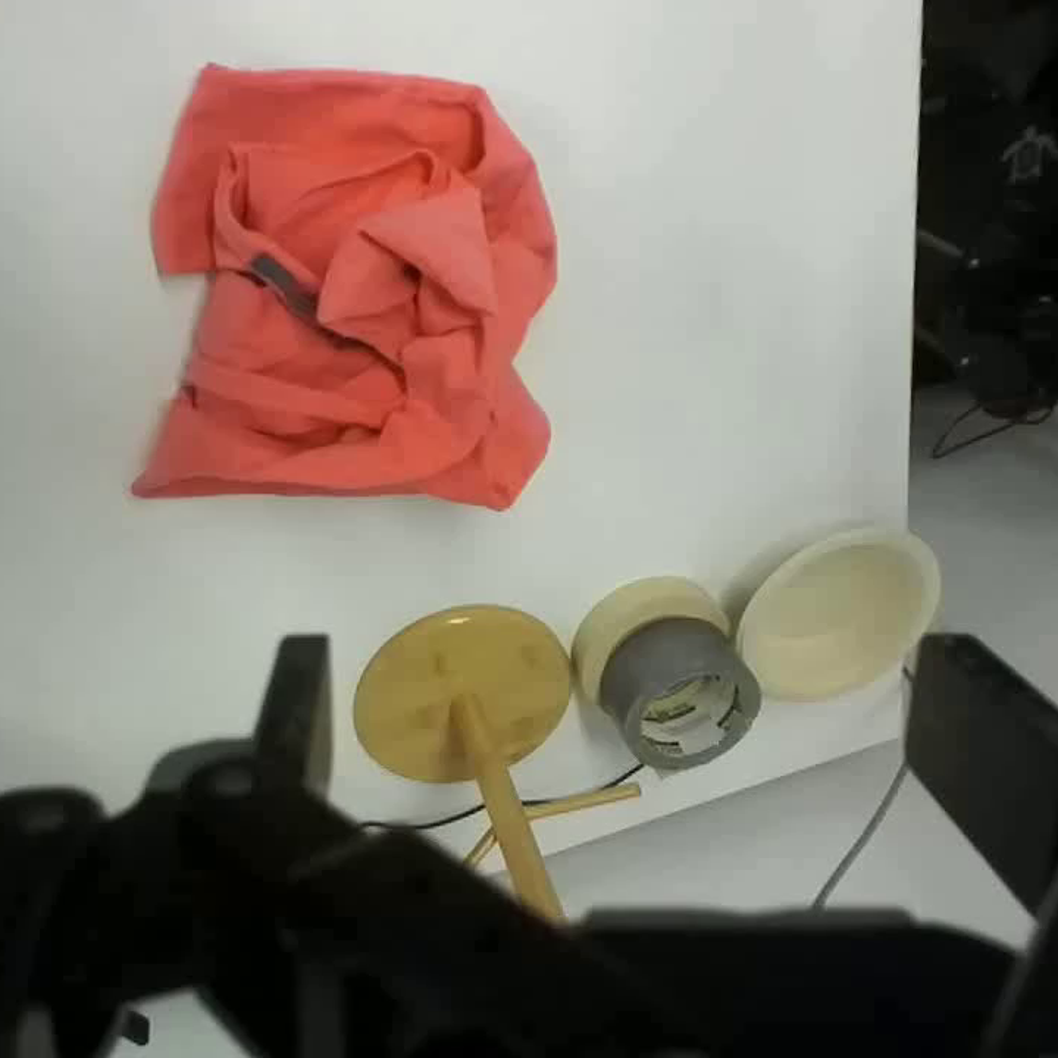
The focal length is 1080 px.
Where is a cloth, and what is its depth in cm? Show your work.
Position in the image: (348, 196)
Endpoints: (339, 492), (356, 72)
Size in pixels = √((356 − 339)² + (492 − 72)²) = 420 px
Real size ≈ 21.5 cm
Distance from the camera = focal length × real size ÷ size in pixels = 1080 × 21.5 ÷ 420 = 55.3 cm
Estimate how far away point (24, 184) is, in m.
0.554
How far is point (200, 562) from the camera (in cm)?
69.6
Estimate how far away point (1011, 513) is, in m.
1.132
